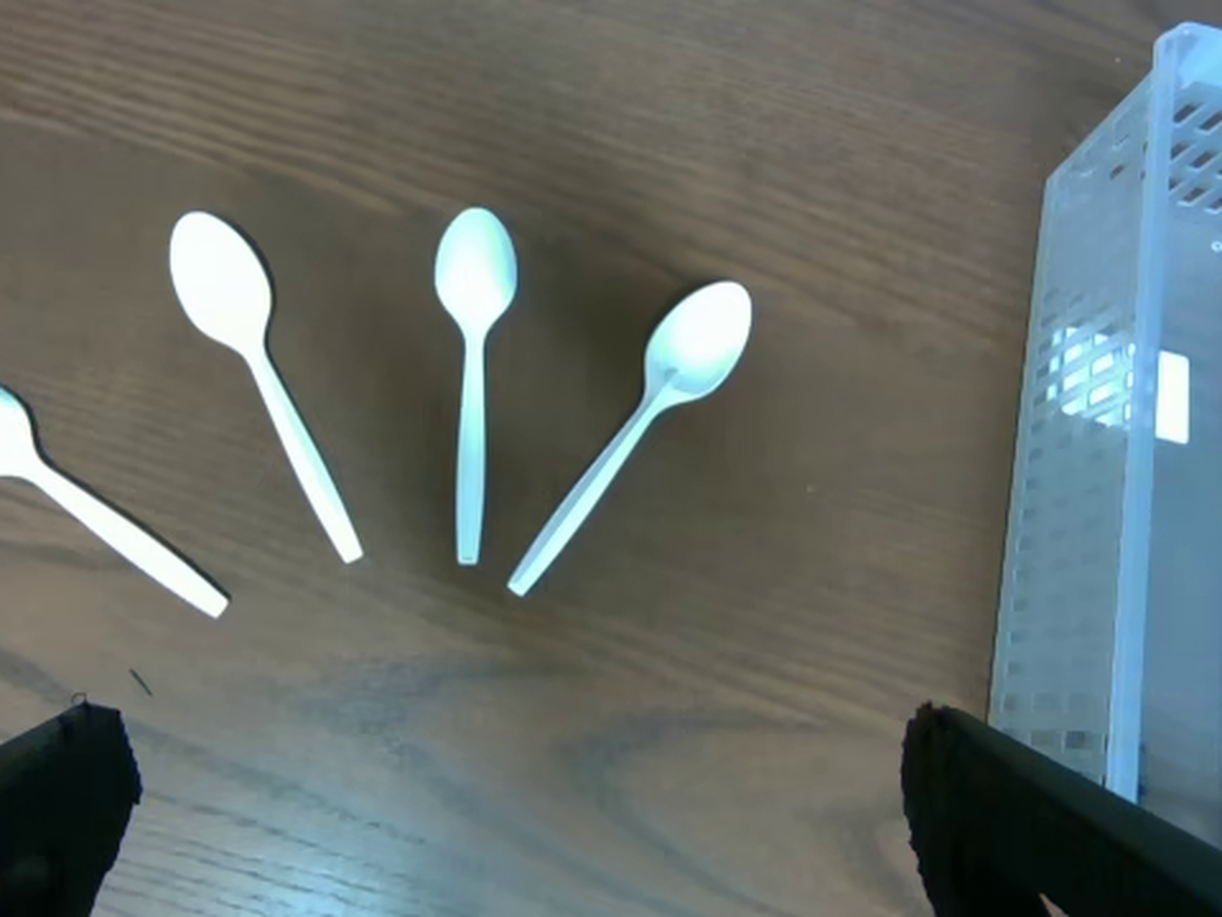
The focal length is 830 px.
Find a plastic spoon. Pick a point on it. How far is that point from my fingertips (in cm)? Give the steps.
Where the fingertips would meet: pixel (500, 753), depth ≈ 9.5 cm
Plastic spoon: pixel (222, 281), depth ≈ 35.9 cm
Ahead = object depth − fingertip depth = 35.9 − 9.5 = 26.4 cm
Right of the fingertips ≈ -12.3 cm
Down from the fingertips ≈ -11.1 cm
Straight-line distance = √(ahead² + right² + down²) = √(26.4² + (-12.3)² + (-11.1)²) = 31.2 cm
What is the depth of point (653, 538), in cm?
35.4
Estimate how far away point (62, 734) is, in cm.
8.3
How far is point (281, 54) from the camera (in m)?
0.407
